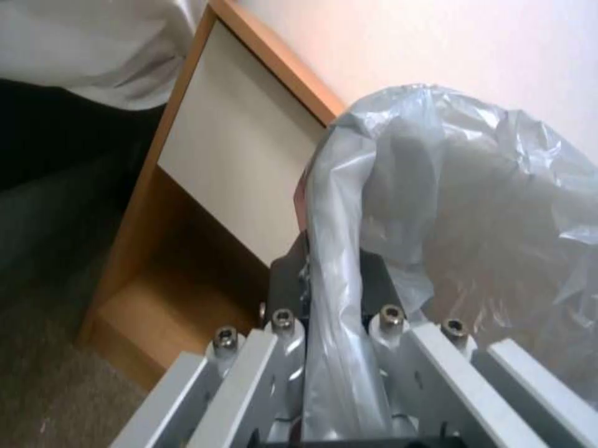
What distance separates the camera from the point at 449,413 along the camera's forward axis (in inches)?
2.91

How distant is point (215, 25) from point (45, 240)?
0.414 metres

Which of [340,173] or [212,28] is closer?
[340,173]

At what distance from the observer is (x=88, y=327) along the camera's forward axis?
442mm

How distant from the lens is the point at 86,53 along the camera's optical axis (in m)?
0.268

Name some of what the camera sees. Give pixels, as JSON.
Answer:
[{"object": "garbage bag", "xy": [448, 206]}]

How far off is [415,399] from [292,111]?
0.282m

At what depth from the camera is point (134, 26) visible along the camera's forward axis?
31.8 cm

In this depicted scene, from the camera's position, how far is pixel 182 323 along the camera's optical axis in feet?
1.715

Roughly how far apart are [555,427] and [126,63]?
40.2cm

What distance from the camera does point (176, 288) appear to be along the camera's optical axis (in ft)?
1.829

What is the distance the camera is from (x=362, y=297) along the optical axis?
0.110 metres

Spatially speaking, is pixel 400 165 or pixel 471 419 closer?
pixel 471 419

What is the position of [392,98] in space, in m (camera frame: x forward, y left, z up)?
(0.139, -0.042, 0.046)

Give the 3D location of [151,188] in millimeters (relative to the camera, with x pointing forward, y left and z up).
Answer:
(383, 192, 39)

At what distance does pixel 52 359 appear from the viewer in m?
0.421

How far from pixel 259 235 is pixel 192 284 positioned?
0.915 feet

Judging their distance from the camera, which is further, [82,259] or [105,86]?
[82,259]
